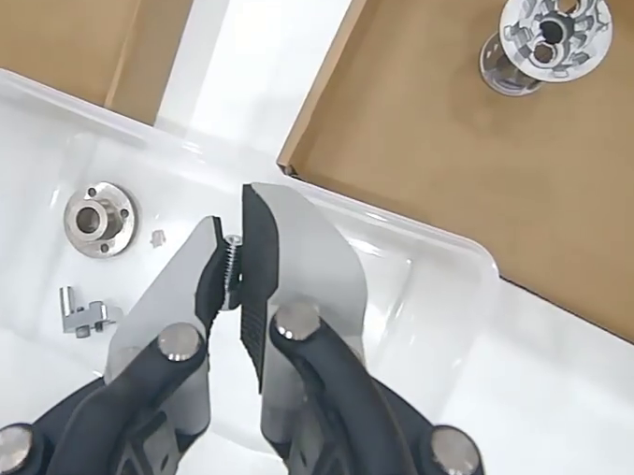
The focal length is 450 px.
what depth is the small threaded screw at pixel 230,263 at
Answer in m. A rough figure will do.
0.12m

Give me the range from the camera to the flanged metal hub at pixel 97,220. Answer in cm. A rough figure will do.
33cm

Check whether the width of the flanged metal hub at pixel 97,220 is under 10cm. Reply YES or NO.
YES

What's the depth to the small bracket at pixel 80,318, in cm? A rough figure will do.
33cm

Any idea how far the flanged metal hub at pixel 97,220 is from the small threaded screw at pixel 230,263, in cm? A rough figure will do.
23cm

